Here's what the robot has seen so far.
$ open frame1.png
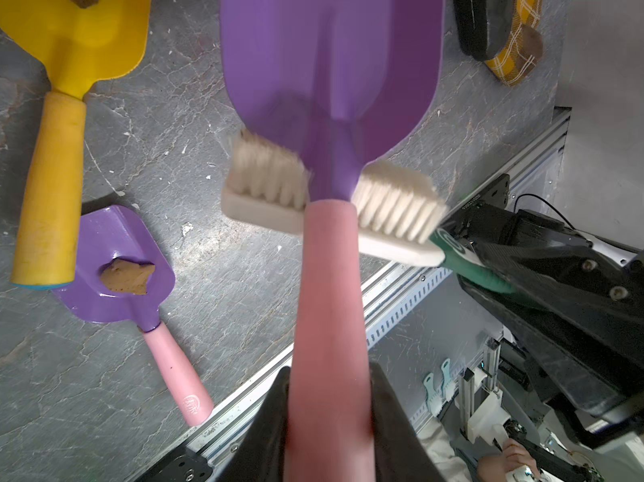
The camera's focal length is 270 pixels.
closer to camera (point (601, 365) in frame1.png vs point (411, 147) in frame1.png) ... Point (601, 365) in frame1.png
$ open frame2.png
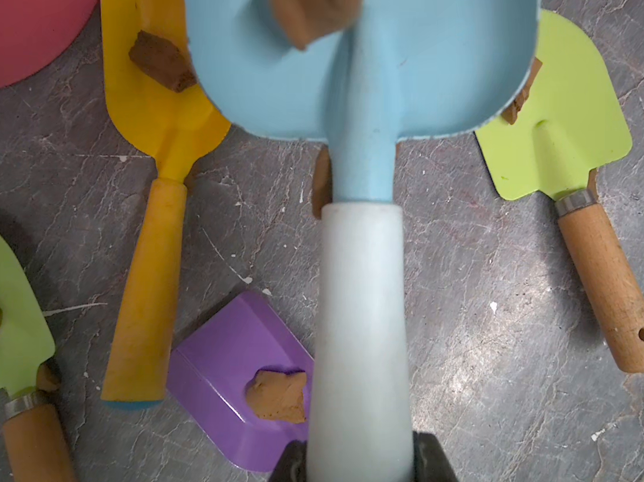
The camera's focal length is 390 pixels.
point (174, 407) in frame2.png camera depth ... 9 inches
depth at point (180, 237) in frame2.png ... 8 inches
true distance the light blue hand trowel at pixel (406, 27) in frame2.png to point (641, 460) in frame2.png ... 10 inches
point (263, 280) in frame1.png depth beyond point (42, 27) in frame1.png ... 6 inches
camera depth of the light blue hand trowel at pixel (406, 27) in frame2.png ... 3 inches
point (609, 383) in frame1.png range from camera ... 4 inches
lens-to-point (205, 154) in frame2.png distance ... 9 inches
